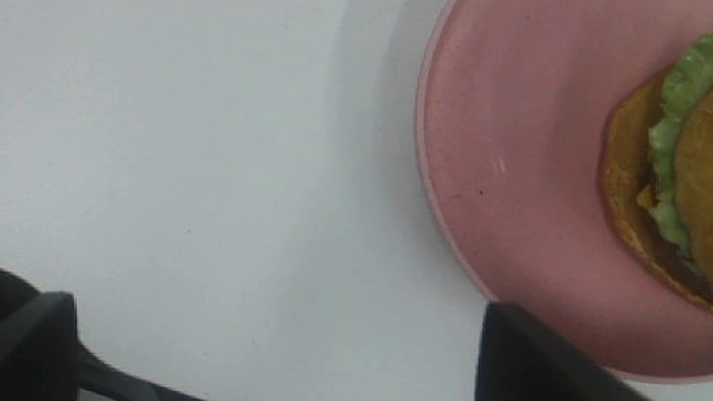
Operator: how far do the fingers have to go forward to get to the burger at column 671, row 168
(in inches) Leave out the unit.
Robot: 5.5
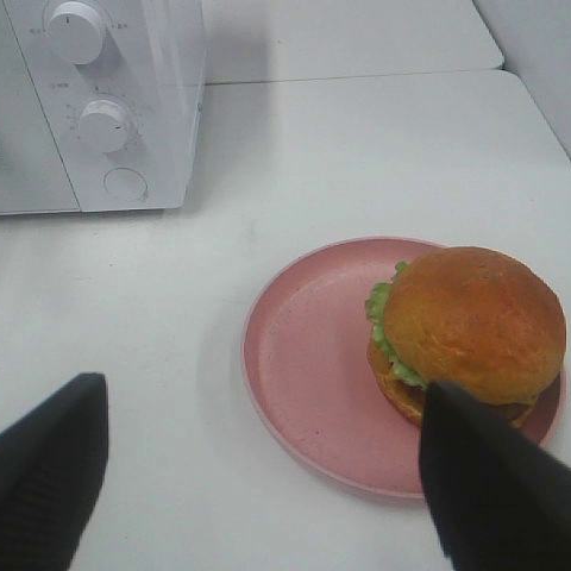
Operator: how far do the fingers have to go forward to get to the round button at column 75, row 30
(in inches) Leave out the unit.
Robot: 12.5
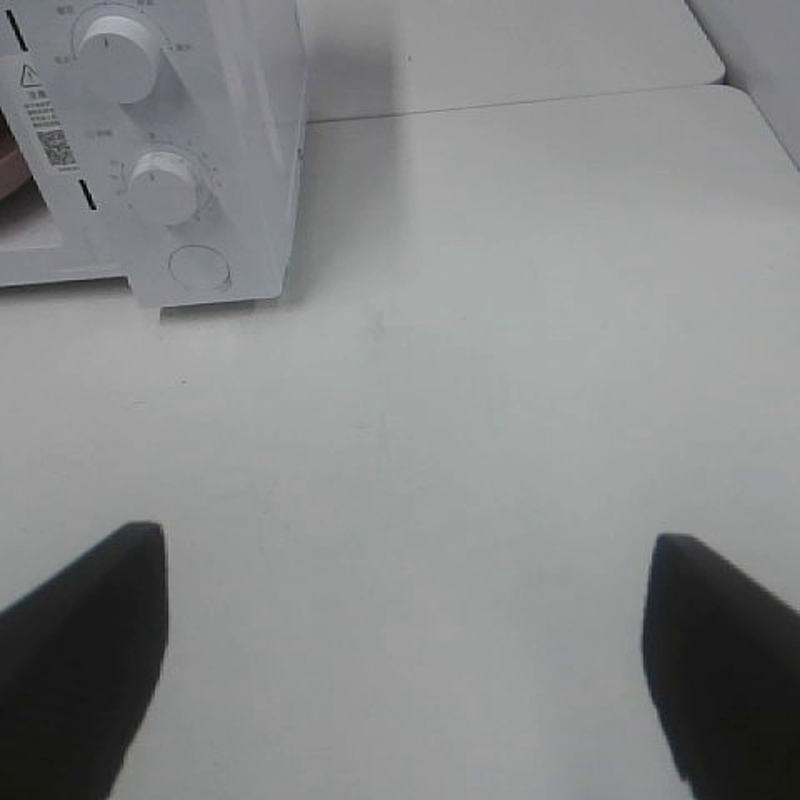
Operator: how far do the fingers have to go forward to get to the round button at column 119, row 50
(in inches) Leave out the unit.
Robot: 12.5
